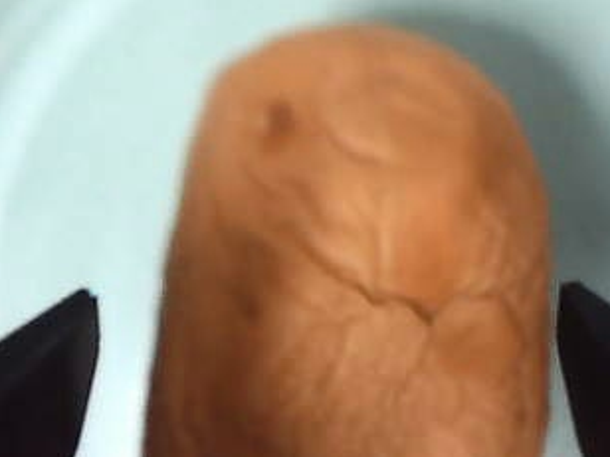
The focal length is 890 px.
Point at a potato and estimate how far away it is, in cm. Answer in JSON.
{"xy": [347, 400], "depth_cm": 9.9}
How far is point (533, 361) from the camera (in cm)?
10.6
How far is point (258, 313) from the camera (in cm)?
10.2
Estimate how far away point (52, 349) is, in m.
0.097
